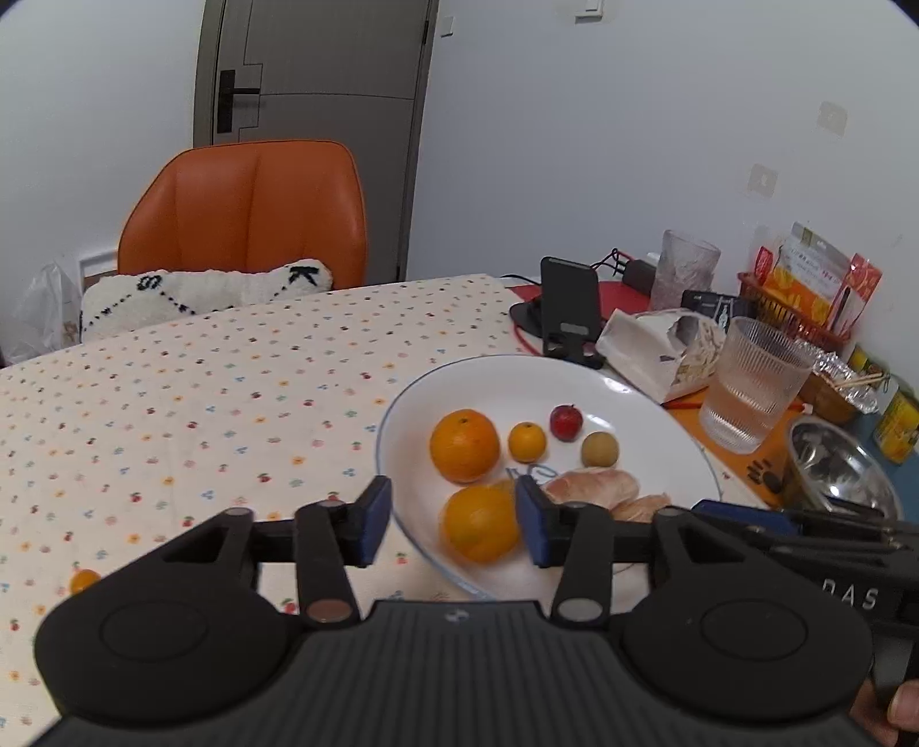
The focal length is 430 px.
Between the white plate at 512,390 and the small orange fruit at 464,445, which is at greater depth?
The white plate
From this photo, how wide is the small orange fruit at 464,445 (inches)?
Approx. 1.6 inches
